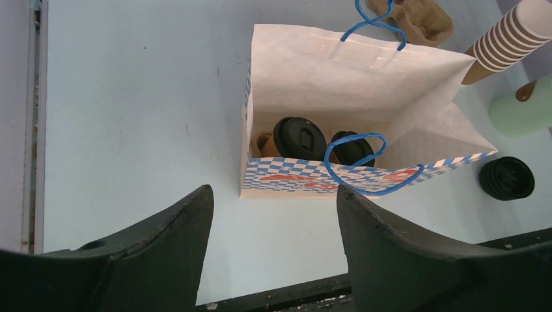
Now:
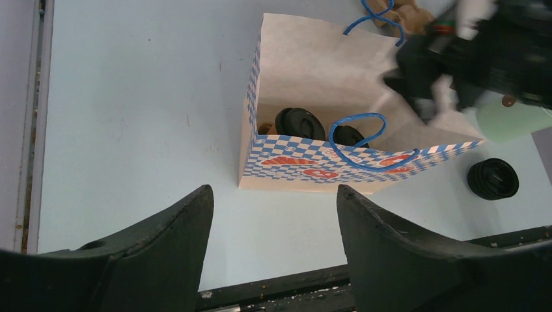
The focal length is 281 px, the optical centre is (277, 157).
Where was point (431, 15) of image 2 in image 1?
[438, 7]
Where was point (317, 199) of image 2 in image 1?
[321, 206]
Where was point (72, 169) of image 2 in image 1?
[73, 184]
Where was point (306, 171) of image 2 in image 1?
[307, 184]
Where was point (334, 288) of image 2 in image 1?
[341, 296]
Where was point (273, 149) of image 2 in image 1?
[268, 168]
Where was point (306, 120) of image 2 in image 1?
[306, 130]
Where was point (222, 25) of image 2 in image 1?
[219, 28]
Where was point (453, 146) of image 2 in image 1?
[461, 158]
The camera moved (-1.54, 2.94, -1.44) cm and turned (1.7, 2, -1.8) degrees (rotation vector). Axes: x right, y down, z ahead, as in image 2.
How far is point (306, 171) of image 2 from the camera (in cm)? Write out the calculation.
Same point in image 1: (307, 184)
Lens distortion: small
With the camera's turn undone = (307, 184) rotated by (-1.7, -2, 1.8) degrees = (296, 193)
Shift in y = 193 - 171 = 22 px
Pixels from centre = 193 - 157 = 36 px
Depth = (focal length * move down - pixels from centre * move ahead) / shift = (281 * 2.94 - 36 * (-1.44)) / 22 = (826.14 - (-51.84)) / 22 = 877.98 / 22 = 39.9 cm
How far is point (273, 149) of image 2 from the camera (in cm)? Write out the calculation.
Same point in image 1: (268, 168)
Lens distortion: small
With the camera's turn undone = (268, 168) rotated by (-1.7, -2, 1.8) degrees = (258, 176)
Shift in y = 176 - 149 = 27 px
Pixels from centre = 176 - 157 = 19 px
Depth = (focal length * move down - pixels from centre * move ahead) / shift = (281 * 2.94 - 19 * (-1.44)) / 27 = (826.14 - (-27.36)) / 27 = 853.5 / 27 = 31.6 cm
